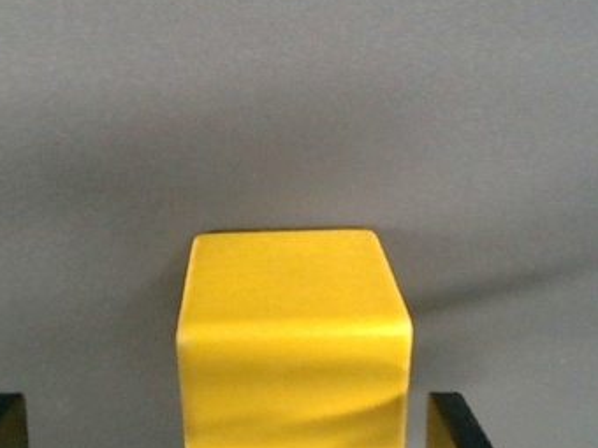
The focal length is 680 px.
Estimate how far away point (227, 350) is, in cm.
13.5
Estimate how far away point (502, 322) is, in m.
0.197
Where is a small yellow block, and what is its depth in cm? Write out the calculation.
Location: (294, 339)
Edges: (179, 371), (409, 365)
Span in pixels = sqrt((409 - 179)^2 + (371 - 365)^2) = 230 px
Actual span ≈ 4.6 cm
Distance = focal length * actual span / span in pixels = 680 * 4.6 / 230 = 13.6 cm
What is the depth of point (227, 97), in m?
0.174
